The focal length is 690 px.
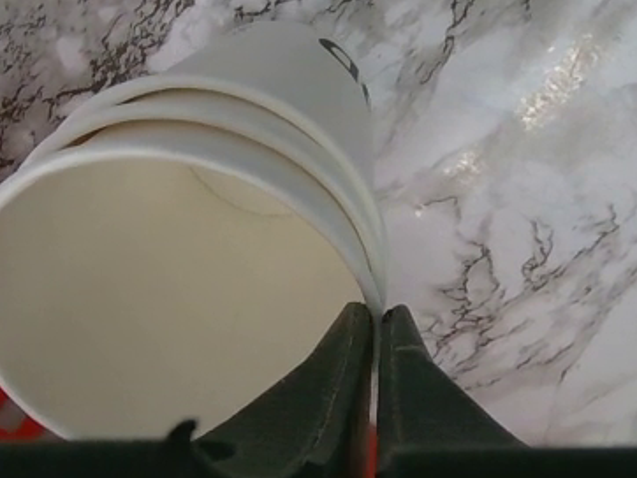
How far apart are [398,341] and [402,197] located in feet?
0.59

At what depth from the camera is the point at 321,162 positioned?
0.14 m

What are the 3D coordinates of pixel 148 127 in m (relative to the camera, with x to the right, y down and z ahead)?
(-0.033, -0.022, 0.141)

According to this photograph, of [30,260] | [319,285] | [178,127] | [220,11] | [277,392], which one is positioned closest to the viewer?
[277,392]

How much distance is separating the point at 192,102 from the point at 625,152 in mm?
188

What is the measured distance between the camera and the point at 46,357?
0.17m

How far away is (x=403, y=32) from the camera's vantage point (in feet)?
0.82

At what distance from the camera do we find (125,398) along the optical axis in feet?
0.59

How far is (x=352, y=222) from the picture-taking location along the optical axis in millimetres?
145

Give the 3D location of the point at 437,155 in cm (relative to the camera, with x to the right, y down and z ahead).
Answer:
(4.8, -3.4, 27.4)

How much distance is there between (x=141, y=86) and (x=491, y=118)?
0.15 m

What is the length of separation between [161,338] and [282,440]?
12.2 centimetres

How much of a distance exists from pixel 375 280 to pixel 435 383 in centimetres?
5.1

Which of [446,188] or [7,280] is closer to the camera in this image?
[7,280]

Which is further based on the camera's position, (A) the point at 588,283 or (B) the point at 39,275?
(A) the point at 588,283

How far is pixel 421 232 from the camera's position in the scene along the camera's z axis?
0.29 metres

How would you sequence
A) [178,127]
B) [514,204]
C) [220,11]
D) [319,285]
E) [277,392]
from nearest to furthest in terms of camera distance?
1. [277,392]
2. [178,127]
3. [319,285]
4. [220,11]
5. [514,204]

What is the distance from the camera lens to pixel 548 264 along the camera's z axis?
0.961 feet

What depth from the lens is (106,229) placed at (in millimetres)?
184

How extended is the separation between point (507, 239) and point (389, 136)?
2.72 inches

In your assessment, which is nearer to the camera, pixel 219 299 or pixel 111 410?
pixel 111 410

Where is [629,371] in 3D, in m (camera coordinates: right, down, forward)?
(0.150, 0.064, 0.317)

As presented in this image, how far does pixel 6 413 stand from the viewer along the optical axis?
0.23m
